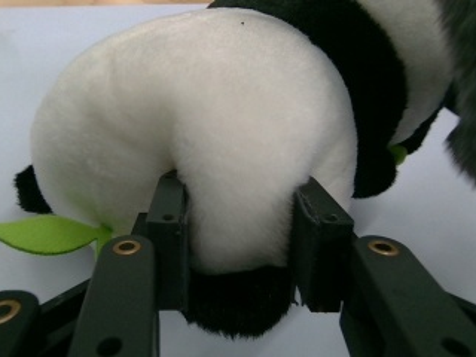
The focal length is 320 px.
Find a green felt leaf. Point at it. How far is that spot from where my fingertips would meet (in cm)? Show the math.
Where the fingertips would meet: pixel (234, 200), depth: about 11.4 cm
Green felt leaf: pixel (42, 232), depth: about 11.6 cm
Forward = object depth - fingertip depth = 11.6 - 11.4 = 0.2 cm
Right of the fingertips: about -6.9 cm
Down from the fingertips: about 1.2 cm
Straight-line distance = sqrt(forward^2 + right^2 + down^2) = sqrt(0.2^2 + (-6.9)^2 + 1.2^2) = 7.0 cm
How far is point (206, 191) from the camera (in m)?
0.09
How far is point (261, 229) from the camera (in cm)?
9.0
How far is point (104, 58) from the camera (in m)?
0.09
